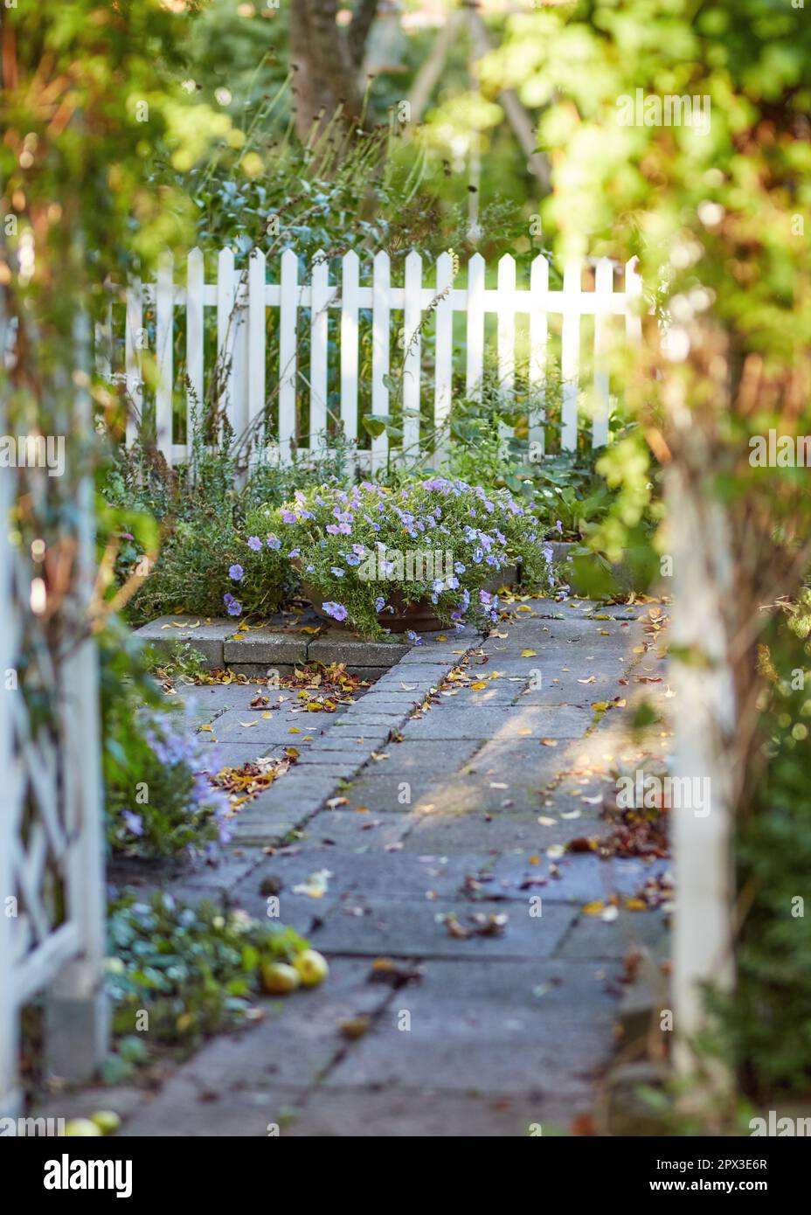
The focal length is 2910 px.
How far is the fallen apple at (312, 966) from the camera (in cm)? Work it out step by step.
Endpoints: (309, 948), (309, 989)
Real span ≈ 8.3 cm
Apparent span = 989 - 948 = 41 px
Depth = focal length · real span / apparent span = 2910 · 8.3 / 41 = 589.1 cm
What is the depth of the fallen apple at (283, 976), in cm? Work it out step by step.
Endpoints: (260, 979), (300, 979)
Real span ≈ 7.9 cm
Apparent span = 300 - 260 = 40 px
Depth = focal length · real span / apparent span = 2910 · 7.9 / 40 = 574.7 cm
